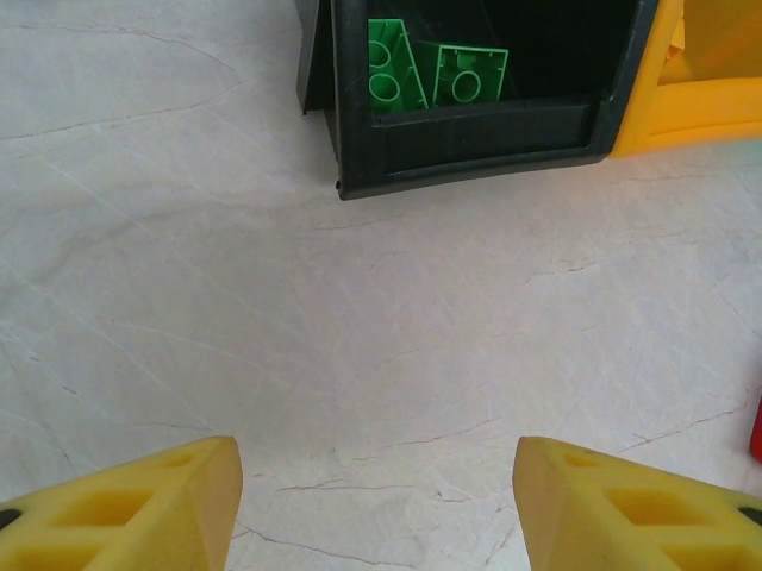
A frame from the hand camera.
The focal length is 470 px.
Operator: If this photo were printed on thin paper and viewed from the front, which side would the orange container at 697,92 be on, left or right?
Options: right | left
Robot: right
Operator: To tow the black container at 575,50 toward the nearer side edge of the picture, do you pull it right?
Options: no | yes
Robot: yes
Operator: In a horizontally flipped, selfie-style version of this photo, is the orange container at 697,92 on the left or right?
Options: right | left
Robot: left
